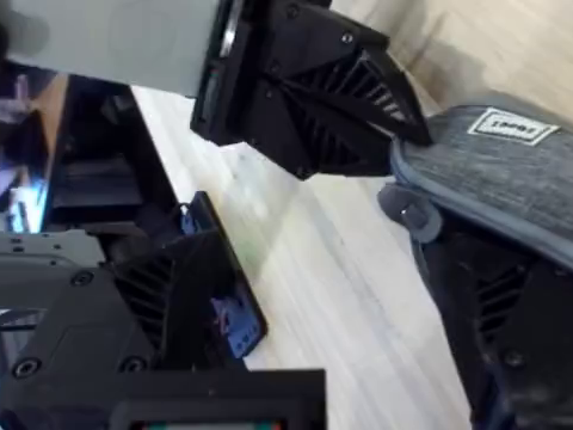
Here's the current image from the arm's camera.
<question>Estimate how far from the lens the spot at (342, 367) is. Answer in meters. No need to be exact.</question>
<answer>Around 0.38 m.</answer>
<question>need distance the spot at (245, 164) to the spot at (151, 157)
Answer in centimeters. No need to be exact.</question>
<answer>Around 243 cm.</answer>
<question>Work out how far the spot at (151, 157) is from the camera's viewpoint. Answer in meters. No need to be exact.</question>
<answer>Around 2.76 m.</answer>
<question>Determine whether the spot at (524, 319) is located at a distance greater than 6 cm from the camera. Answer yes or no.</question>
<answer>Yes.</answer>
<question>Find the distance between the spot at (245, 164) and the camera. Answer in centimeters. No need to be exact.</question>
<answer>Around 48 cm.</answer>
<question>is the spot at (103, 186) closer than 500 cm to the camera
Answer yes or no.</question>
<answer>Yes.</answer>
